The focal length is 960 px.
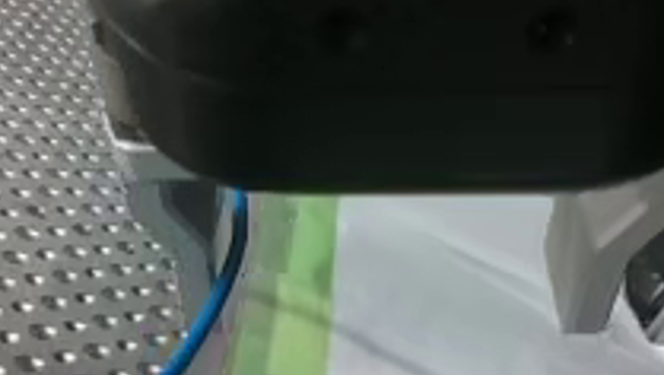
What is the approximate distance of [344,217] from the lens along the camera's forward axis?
1.837 feet

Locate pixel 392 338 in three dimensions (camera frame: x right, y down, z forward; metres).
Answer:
(0.030, 0.074, 0.468)

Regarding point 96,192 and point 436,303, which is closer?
point 96,192

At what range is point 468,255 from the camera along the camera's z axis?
0.623 m

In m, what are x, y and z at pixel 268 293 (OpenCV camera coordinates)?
(-0.029, 0.049, 0.439)

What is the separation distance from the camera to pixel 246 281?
0.439m

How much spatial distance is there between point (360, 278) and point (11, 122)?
0.191 meters

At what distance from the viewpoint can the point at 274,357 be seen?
396 mm

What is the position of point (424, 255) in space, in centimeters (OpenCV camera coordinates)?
(5.6, 4.1, 58.3)

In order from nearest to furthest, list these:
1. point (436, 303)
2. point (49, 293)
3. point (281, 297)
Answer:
point (49, 293) < point (281, 297) < point (436, 303)

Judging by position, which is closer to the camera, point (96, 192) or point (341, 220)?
point (96, 192)

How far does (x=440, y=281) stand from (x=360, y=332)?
119mm

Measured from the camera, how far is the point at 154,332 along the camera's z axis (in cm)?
37.1

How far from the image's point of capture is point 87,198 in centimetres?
43.8

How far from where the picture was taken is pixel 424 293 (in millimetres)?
536

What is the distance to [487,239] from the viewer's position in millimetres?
664

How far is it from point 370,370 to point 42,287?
0.150 meters

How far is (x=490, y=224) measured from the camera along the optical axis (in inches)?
27.32

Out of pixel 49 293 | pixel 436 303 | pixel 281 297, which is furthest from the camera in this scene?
pixel 436 303

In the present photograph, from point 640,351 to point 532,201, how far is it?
164mm

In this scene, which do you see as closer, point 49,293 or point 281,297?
point 49,293

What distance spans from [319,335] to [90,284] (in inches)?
4.18

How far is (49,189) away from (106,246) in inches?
1.72
